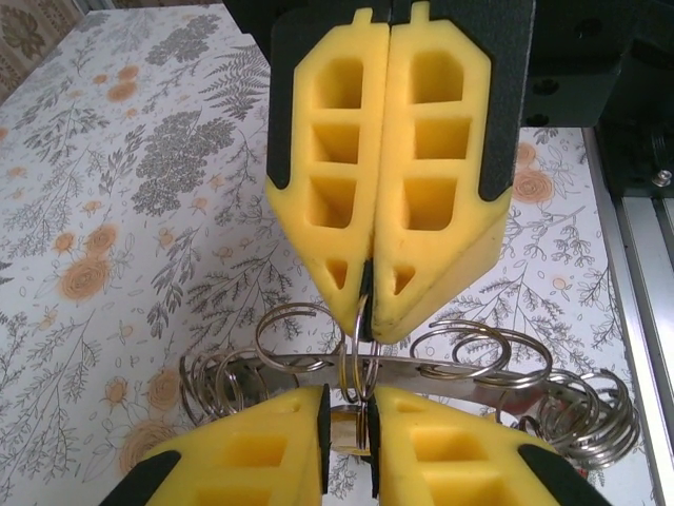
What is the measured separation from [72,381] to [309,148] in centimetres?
32.3

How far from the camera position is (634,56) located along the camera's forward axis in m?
0.328

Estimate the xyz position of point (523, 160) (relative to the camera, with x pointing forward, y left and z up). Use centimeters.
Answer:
(37.1, -16.7, 8.4)

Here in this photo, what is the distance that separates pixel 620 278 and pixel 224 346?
11.78 inches

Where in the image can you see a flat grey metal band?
(474, 369)

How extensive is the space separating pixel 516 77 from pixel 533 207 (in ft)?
0.987

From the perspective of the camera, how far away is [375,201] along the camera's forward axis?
0.268 feet

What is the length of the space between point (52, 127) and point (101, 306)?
11.66 inches

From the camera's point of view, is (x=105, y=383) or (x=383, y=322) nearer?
(x=383, y=322)

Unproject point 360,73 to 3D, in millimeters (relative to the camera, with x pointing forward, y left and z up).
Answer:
(83, -4, 37)

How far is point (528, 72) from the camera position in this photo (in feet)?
0.365

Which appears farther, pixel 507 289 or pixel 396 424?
pixel 507 289

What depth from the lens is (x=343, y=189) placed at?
0.282 ft

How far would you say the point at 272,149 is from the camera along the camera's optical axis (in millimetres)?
88

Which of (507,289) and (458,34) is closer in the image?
(458,34)

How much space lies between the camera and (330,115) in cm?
8.3

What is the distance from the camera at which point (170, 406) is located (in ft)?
0.951

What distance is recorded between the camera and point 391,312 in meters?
0.081

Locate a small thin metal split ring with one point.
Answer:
(362, 348)
